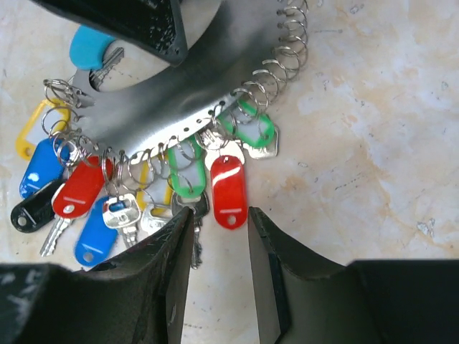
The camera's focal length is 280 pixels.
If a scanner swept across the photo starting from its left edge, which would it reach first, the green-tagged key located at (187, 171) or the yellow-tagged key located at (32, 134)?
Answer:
The yellow-tagged key
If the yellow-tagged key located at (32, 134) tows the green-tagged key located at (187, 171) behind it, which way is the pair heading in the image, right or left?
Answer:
Left
